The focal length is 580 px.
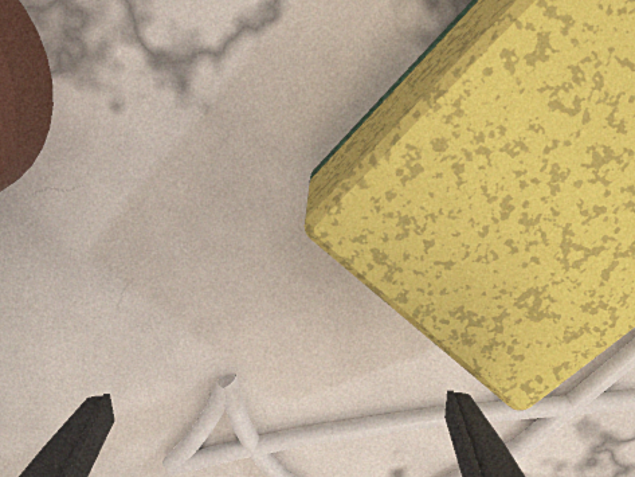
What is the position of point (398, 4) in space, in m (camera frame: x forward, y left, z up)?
(0.137, -0.019, 0.055)

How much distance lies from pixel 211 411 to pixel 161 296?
3.9 cm

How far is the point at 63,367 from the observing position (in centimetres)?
17.8

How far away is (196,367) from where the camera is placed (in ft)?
0.582

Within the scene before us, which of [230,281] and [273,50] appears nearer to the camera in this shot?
[273,50]

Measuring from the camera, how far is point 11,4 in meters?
0.134

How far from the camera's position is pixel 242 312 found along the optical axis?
0.170 metres

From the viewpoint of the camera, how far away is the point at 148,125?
0.150 metres

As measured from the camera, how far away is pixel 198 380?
179 mm

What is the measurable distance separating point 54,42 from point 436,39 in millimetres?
93

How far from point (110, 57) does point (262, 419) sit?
11.5 cm

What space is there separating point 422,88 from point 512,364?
64 mm

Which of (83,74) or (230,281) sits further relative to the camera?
(230,281)

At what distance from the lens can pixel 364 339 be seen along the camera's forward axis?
0.172 m

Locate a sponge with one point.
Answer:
(548, 178)

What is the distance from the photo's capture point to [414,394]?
17.9 cm

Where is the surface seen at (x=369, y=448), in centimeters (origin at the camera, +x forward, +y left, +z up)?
(18.8, -1.7, -6.8)
